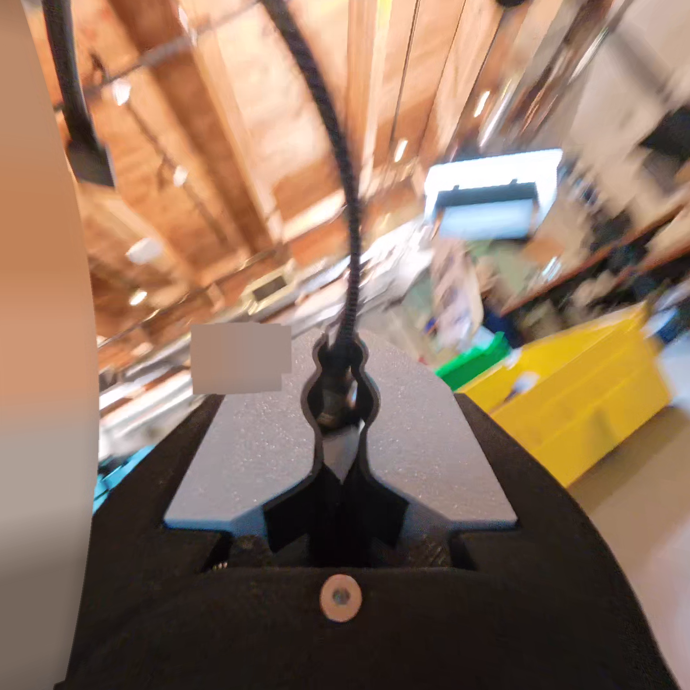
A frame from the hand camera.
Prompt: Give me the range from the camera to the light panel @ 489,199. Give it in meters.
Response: 0.81m

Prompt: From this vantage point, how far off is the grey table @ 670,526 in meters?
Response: 0.24m

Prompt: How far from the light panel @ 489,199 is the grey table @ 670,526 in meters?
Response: 0.73m

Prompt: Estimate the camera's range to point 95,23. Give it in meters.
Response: 1.99m

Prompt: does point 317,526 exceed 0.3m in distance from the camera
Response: no

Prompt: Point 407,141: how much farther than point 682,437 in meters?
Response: 4.43m

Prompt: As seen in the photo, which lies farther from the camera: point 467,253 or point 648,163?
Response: point 648,163

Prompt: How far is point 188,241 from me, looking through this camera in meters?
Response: 4.09m

